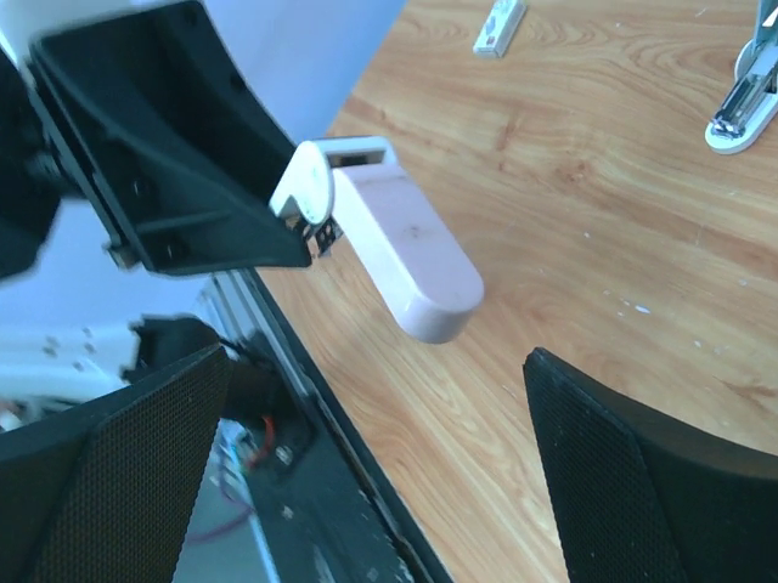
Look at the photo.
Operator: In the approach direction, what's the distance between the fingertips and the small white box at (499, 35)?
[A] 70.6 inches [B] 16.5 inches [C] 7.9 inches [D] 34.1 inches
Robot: B
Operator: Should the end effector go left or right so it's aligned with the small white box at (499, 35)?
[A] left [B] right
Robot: B
